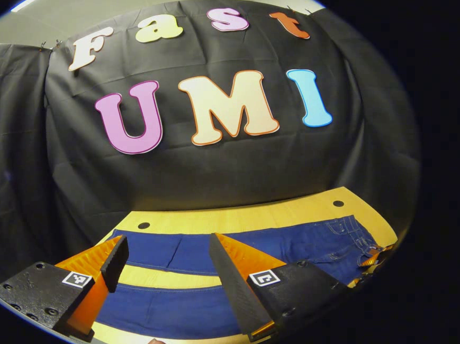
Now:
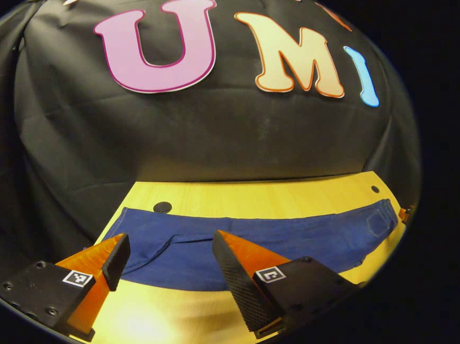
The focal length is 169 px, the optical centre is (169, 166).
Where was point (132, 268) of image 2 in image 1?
hidden
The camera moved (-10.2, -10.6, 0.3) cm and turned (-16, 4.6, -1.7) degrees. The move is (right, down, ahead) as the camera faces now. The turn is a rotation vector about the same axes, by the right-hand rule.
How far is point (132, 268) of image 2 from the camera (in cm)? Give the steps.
Match in image 1: hidden, so can't triangulate
Depth by eye ≈ 28.3 cm
